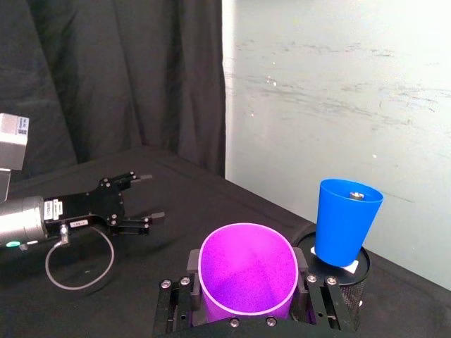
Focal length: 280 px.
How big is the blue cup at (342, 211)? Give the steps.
Real span ≈ 9.7 cm
Edge pixels: (323, 262), (355, 181)
Span in pixels = sqrt((355 - 323)^2 + (262 - 181)^2) = 87 px
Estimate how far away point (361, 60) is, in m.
0.644
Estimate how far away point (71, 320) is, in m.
0.355
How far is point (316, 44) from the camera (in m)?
0.707
